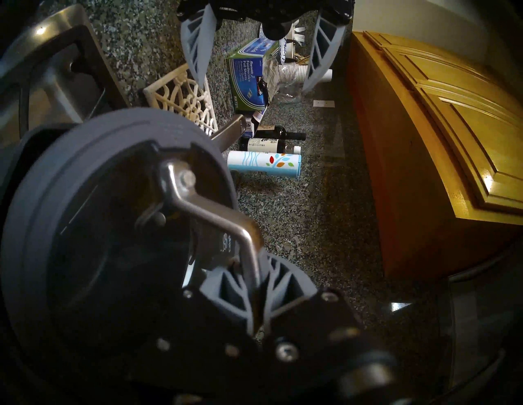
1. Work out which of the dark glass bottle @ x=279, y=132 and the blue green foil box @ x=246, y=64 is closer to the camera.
blue green foil box
